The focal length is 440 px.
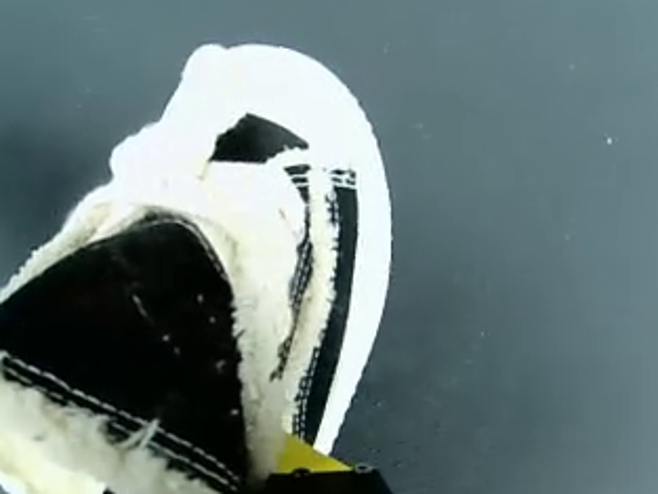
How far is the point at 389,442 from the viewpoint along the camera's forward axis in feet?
0.630

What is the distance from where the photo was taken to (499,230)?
20.6cm

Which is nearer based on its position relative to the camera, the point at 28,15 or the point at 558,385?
the point at 558,385

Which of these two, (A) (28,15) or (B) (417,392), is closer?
(B) (417,392)

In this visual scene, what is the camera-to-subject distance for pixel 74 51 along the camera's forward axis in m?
0.217

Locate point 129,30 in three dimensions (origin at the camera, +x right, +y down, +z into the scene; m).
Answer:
(-0.112, -0.131, 0.219)

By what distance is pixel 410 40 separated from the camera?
220 mm

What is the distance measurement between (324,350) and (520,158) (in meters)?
0.137

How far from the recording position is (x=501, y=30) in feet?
0.731

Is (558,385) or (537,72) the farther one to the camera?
(537,72)

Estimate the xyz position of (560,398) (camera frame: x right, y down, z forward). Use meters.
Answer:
(0.122, 0.074, 0.195)

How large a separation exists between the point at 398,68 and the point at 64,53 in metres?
0.199

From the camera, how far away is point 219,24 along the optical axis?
0.220 metres

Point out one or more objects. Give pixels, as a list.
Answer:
- shoe tongue (127, 352)

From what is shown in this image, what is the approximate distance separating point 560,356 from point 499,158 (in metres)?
0.103

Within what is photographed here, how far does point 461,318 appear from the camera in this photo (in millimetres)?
200

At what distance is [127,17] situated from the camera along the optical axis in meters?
0.221

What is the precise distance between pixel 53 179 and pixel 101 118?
0.143 feet
